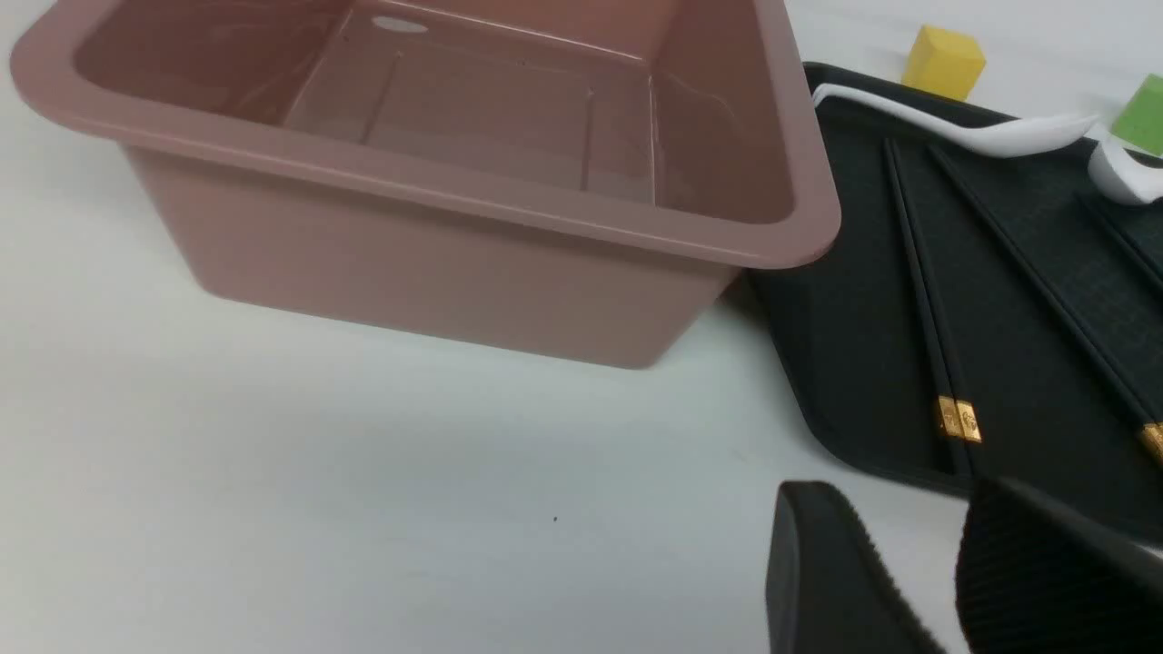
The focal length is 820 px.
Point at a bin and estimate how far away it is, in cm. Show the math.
Pixel: (454, 244)
Edge pixels: (141, 184), (833, 184)
Apparent span = 833 - 141 = 692 px
True span ~ 19.7 cm
Distance = focal length * true span / apparent span = 820 * 19.7 / 692 = 23.3 cm
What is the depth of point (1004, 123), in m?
0.470
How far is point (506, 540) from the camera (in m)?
0.240
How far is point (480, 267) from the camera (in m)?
0.246
